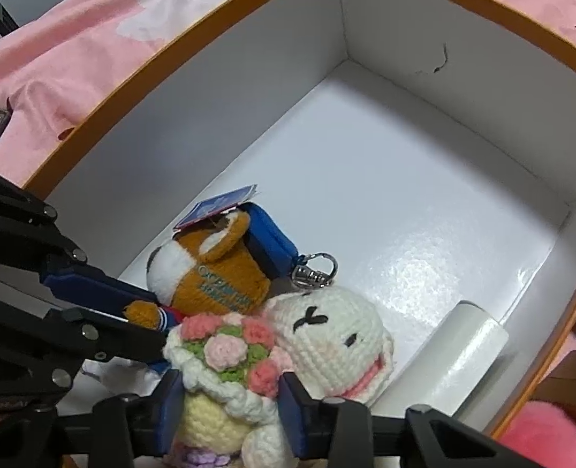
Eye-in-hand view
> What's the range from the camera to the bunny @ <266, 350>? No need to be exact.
It's about 16 centimetres away.
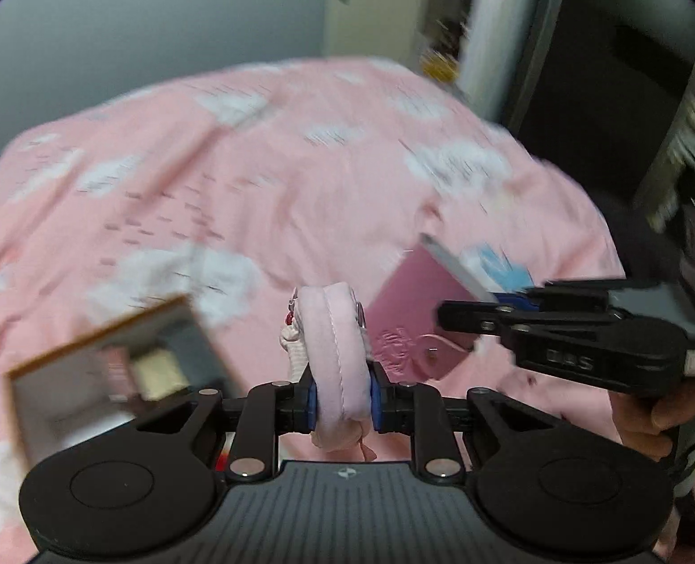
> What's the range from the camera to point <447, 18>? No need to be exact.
It's about 333 centimetres away.
